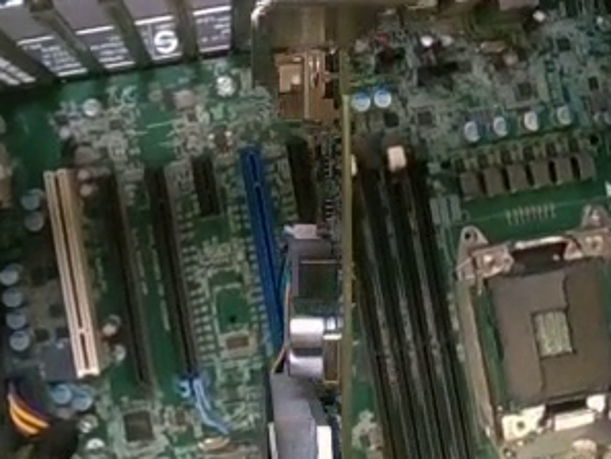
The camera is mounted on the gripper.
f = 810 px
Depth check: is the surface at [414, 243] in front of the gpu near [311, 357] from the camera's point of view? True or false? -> false
